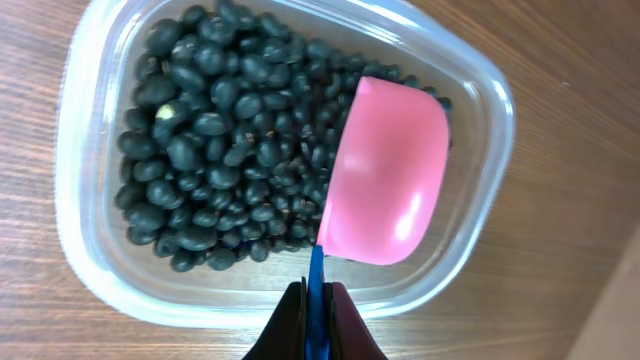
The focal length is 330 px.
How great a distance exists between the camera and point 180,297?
0.597ft

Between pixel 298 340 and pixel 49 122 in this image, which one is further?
pixel 49 122

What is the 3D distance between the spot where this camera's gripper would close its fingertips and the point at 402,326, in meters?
0.21

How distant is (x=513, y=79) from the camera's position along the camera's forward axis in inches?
9.25

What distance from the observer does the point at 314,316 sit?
78 mm

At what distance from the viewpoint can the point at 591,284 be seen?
0.40 metres

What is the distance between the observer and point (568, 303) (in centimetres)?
38.8

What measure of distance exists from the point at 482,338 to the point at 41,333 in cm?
36.5

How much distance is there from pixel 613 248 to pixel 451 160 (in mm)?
320

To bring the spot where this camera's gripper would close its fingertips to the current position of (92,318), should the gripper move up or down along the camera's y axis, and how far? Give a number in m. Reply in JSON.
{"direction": "down", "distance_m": 0.038}

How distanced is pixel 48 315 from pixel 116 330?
0.106ft

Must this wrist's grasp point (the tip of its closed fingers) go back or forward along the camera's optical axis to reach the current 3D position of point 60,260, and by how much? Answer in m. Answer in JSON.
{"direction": "forward", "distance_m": 0.058}

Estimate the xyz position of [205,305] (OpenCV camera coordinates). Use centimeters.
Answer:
(-6.5, 7.4, 18.9)

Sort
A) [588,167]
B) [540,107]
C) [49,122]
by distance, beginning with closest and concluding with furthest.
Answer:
[49,122], [540,107], [588,167]

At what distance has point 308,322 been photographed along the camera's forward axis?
0.251ft

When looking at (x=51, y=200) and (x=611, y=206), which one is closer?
(x=51, y=200)

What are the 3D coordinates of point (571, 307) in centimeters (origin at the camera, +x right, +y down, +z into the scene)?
(31.4, 15.8, 39.4)

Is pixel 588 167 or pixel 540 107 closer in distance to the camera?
pixel 540 107

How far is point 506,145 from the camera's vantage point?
0.457ft

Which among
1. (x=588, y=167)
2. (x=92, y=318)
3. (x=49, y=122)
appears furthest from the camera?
(x=588, y=167)

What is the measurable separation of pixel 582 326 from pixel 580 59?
0.36 m

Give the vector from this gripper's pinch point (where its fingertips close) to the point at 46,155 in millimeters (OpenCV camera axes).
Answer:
(-116, -45, 43)

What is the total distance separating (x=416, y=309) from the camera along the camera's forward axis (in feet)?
0.90

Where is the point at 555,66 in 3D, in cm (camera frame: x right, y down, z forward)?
(18.5, -8.8, 24.9)

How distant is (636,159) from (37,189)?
50.7 cm

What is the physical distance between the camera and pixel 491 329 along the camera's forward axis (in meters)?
0.33

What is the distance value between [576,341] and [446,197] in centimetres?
37.7
